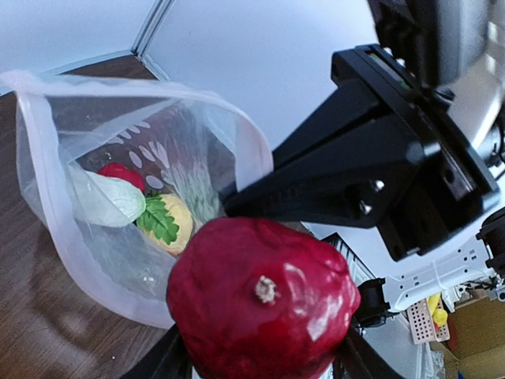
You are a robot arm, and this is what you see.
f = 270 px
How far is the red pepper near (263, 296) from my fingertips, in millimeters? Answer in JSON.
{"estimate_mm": 41}
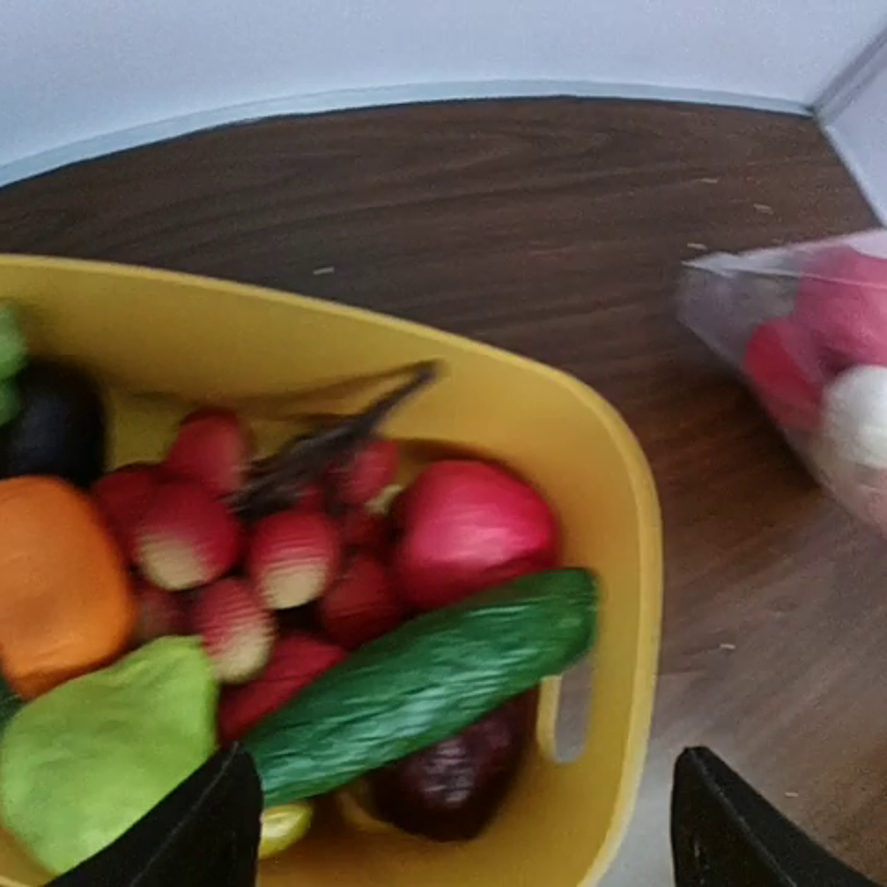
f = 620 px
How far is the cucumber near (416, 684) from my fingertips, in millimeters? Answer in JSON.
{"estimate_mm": 106}
